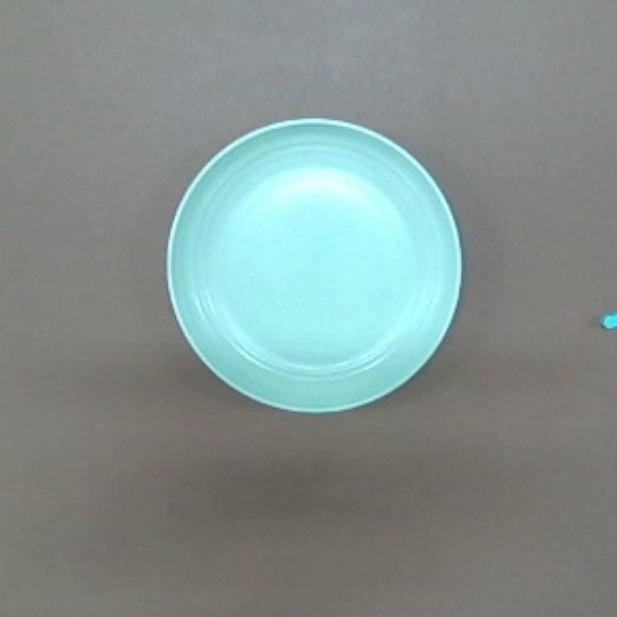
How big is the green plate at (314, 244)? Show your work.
Real size ≈ 19.6 cm
Opposite edges: (314, 119), (314, 410)
Size in the image = 410 - 119 = 291 px
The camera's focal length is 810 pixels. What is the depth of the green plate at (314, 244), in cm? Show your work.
Depth = focal length × real size / size in the image = 810 × 19.6 / 291 = 54.6 cm
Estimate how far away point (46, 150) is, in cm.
54.9
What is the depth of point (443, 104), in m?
0.543
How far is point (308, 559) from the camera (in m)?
0.606
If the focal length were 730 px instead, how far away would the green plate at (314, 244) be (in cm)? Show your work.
Depth = focal length × real size / size in the image = 730 × 19.6 / 291 = 49.2 cm
